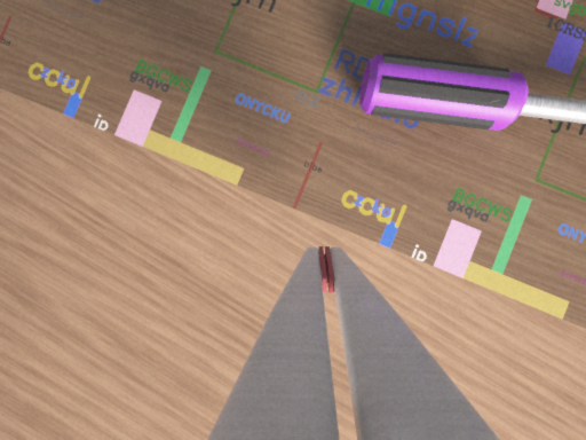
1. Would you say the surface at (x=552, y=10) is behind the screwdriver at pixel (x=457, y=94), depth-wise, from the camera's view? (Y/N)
Y
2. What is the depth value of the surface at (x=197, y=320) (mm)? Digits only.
158
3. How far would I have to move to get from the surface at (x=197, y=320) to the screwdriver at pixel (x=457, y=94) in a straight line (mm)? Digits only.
161
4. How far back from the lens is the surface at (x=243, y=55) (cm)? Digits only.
16.1
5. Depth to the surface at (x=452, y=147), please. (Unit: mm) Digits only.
158
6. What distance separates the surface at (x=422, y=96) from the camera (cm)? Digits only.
13.5
